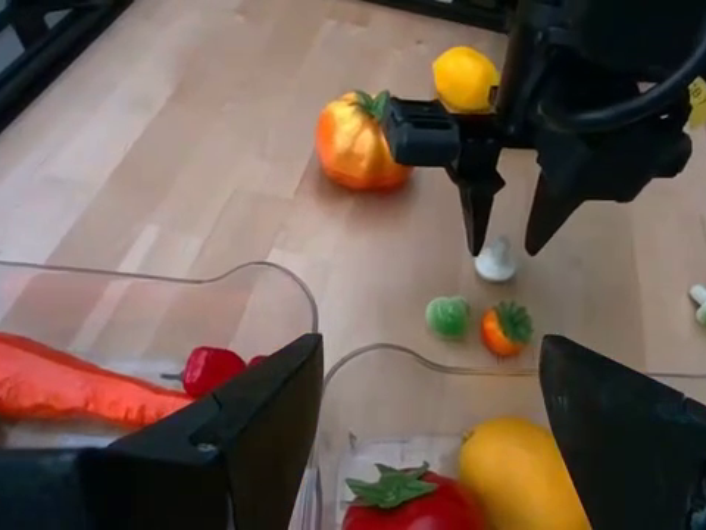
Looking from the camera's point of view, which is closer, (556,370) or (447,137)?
(556,370)

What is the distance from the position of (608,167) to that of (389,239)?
0.18m

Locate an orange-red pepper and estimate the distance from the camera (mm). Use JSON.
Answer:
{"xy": [359, 143], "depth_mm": 346}

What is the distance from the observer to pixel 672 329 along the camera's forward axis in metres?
0.33

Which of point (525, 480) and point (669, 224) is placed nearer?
point (525, 480)

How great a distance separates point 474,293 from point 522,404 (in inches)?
3.28

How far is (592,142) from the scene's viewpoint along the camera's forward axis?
19.5 centimetres

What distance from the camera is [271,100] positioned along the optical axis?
0.44 m

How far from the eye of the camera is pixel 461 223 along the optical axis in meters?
0.37

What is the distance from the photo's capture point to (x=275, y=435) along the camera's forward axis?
7.4 centimetres

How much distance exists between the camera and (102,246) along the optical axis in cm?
34.6

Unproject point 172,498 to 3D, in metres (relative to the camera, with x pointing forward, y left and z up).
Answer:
(0.047, 0.017, -0.023)

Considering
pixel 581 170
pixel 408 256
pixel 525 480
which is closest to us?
pixel 581 170

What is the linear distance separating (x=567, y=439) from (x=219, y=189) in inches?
13.31

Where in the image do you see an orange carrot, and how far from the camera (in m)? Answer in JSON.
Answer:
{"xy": [52, 374], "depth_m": 0.263}

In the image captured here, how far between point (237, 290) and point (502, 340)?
180 mm

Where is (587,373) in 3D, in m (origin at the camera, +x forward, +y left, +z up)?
(0.081, -0.042, -0.019)

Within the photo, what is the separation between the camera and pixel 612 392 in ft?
0.24

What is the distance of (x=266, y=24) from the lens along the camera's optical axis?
50.4cm
